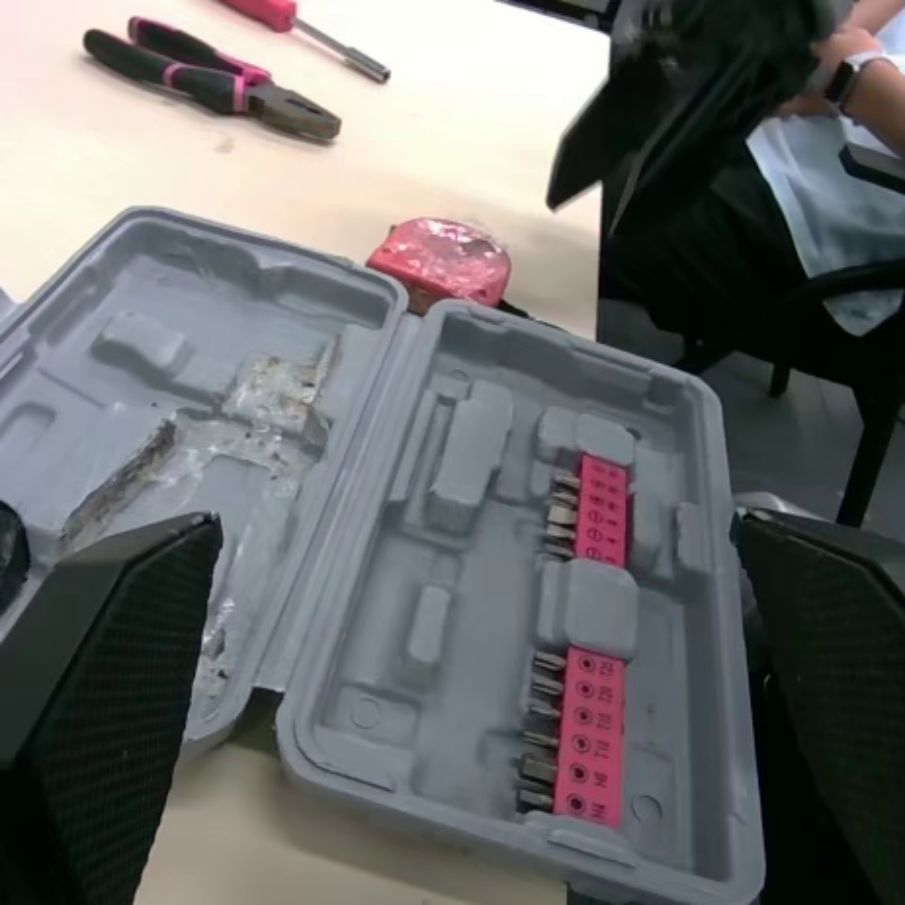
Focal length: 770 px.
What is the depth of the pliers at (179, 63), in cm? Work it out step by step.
Actual span ≈ 15.1 cm
Opposite edges: (91, 29), (338, 126)
Span in the image = √((338 − 91)² + (126 − 29)²) = 265 px
Depth = focal length × actual span ÷ span in the image = 770 × 15.1 ÷ 265 = 43.9 cm
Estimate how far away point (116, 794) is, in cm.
7.0
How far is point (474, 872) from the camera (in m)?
0.185
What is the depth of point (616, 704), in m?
0.204
